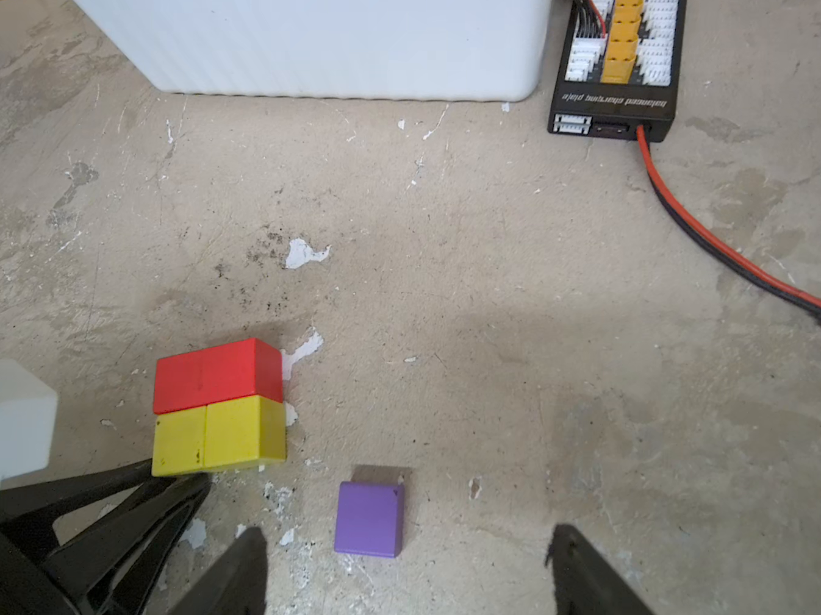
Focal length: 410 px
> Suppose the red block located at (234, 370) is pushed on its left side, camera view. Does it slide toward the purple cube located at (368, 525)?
Yes.
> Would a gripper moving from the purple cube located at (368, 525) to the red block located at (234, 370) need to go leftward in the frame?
Yes.
